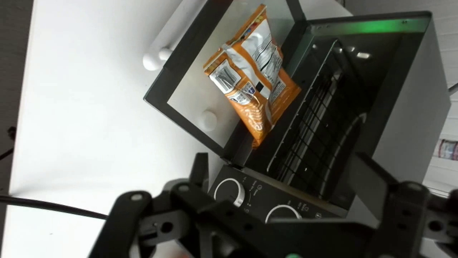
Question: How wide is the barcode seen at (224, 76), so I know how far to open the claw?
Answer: Probably around 3.0 cm.

